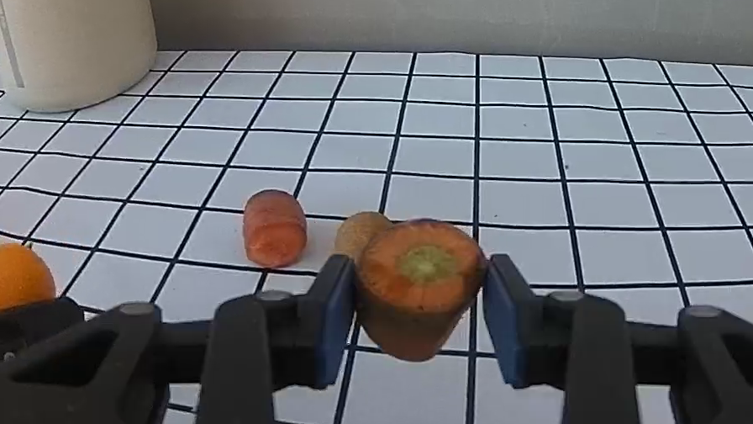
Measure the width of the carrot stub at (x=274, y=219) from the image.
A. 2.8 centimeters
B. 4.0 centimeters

A

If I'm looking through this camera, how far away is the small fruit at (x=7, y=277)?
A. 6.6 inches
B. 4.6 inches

A

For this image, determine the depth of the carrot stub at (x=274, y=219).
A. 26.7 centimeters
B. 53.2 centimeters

A

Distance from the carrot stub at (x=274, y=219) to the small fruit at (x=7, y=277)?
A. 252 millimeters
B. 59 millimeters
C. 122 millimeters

C

